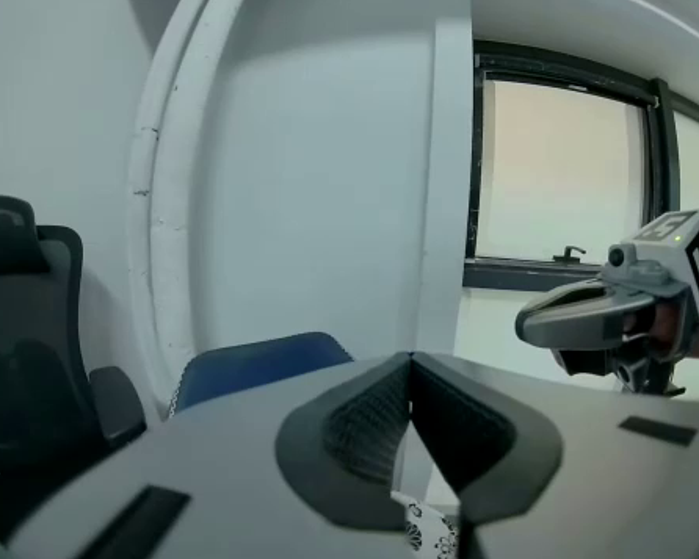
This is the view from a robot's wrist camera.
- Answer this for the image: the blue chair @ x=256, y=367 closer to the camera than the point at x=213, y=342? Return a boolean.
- true
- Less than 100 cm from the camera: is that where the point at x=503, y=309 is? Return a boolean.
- true
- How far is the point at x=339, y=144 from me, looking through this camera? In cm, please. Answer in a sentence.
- The camera is separated from the point at x=339, y=144 by 53.2 cm.
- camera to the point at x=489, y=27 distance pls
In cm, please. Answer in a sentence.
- The point at x=489, y=27 lies at roughly 42.4 cm from the camera.
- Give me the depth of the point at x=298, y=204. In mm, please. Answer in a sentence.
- The point at x=298, y=204 has a depth from the camera of 606 mm.
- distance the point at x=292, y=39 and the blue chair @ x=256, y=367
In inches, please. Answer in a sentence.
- The distance of the point at x=292, y=39 from the blue chair @ x=256, y=367 is about 34.4 in.
